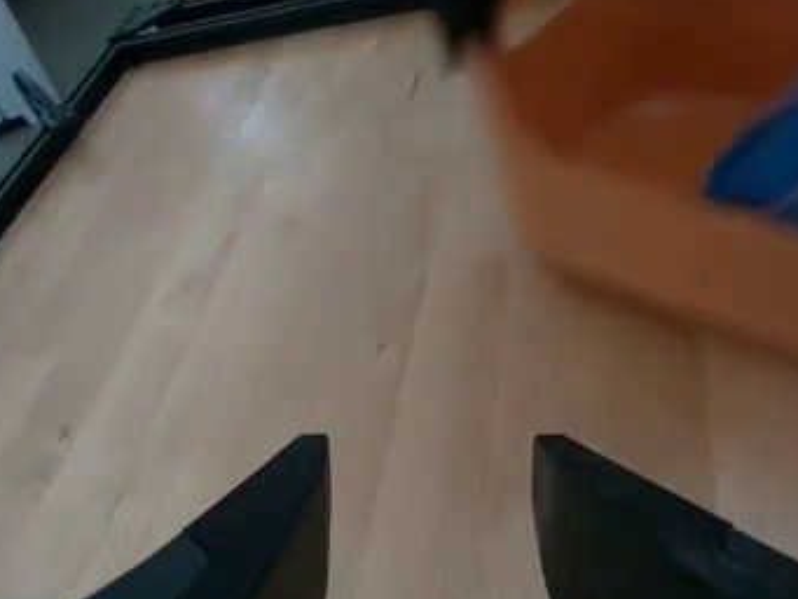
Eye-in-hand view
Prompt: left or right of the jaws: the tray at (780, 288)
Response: right

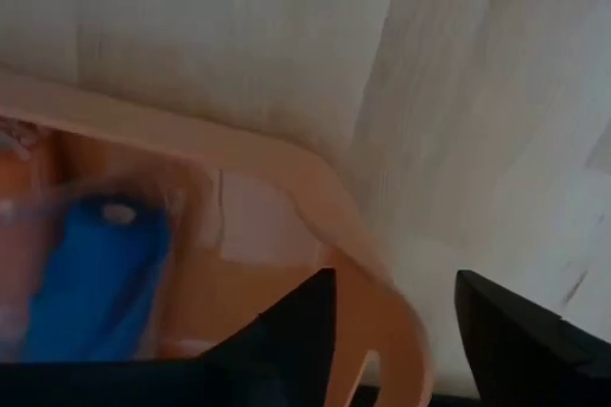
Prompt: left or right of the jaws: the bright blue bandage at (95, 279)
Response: left

